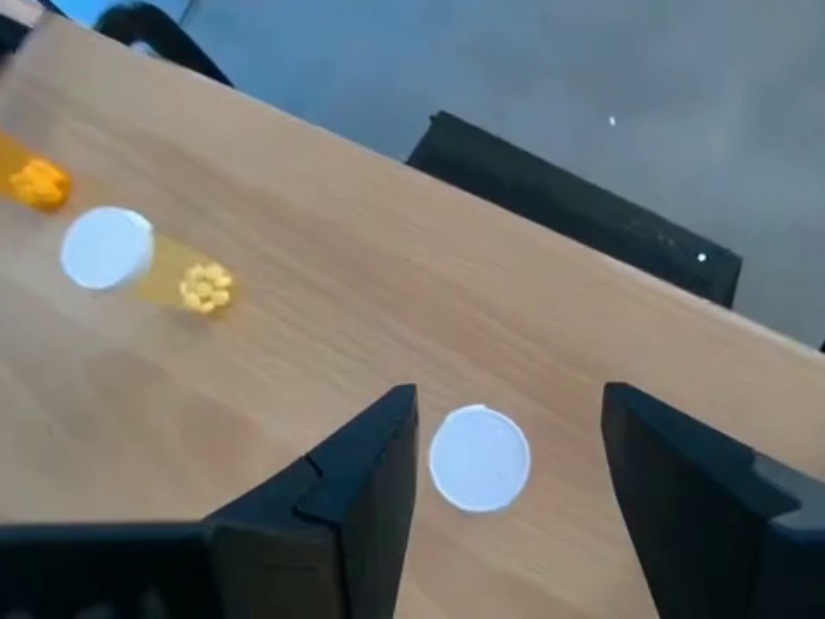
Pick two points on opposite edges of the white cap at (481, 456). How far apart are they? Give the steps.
True size: about 2.6 cm
Edge pixels: (451, 503), (507, 418)
Size in the image = sqrt((507 - 451)^2 + (503 - 418)^2) = 102 px
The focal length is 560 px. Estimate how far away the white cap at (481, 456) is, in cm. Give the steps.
Depth = focal length * true size / size in the image = 560 * 2.6 / 102 = 14.3 cm
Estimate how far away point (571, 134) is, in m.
1.267
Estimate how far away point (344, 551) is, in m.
0.060
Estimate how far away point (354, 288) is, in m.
0.220
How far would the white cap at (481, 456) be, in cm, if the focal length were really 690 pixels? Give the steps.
Depth = focal length * true size / size in the image = 690 * 2.6 / 102 = 17.6 cm
